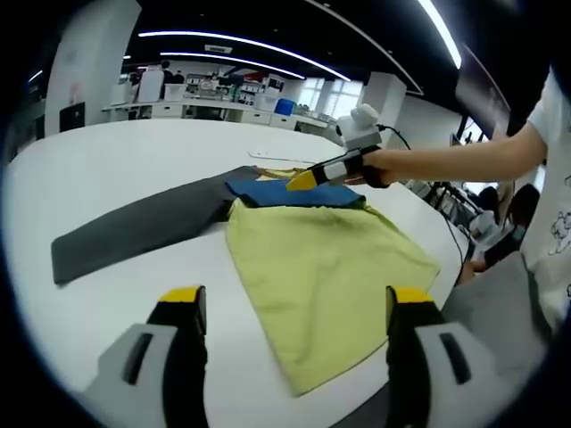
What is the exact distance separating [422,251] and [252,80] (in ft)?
23.891

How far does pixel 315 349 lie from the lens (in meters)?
0.144

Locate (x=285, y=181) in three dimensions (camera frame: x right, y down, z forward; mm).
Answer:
(-20, -63, 430)

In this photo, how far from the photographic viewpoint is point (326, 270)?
0.786 feet

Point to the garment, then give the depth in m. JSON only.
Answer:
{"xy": [331, 267], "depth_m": 0.248}

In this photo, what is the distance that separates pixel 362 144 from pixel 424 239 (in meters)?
0.315

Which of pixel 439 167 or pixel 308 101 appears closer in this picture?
pixel 439 167

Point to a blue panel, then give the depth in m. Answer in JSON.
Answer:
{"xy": [285, 193], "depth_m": 0.379}

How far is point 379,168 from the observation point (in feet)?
1.017

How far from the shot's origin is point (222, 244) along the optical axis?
22.9 centimetres

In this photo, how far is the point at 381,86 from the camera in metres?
3.655

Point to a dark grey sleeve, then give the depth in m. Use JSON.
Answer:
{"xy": [133, 234], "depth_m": 0.180}

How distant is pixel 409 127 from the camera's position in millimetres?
4259

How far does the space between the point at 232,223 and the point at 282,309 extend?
0.467ft

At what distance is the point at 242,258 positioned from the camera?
21.9 centimetres

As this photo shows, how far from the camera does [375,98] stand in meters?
3.886

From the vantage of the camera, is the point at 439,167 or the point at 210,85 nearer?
the point at 439,167

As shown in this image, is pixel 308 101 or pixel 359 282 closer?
pixel 359 282

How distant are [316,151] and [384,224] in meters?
0.547

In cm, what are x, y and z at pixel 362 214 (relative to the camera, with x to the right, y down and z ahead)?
(15.7, 1.2, 41.0)
